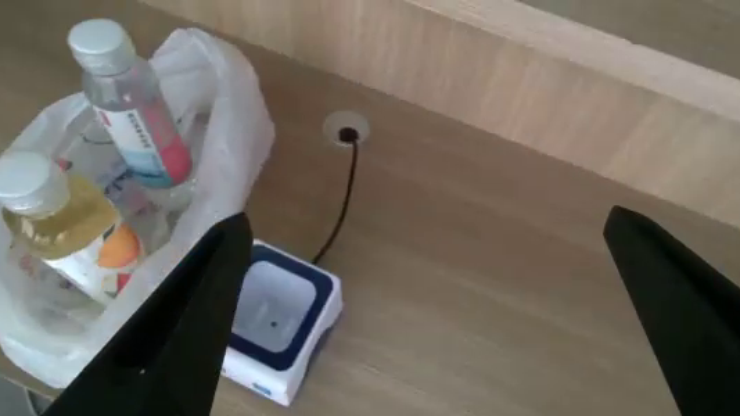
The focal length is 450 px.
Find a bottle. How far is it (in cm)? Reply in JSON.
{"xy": [64, 221], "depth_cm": 31.4}
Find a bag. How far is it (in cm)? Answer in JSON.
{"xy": [51, 326], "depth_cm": 34.9}
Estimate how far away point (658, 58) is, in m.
0.29
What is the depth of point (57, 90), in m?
0.54
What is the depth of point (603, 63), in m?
0.29
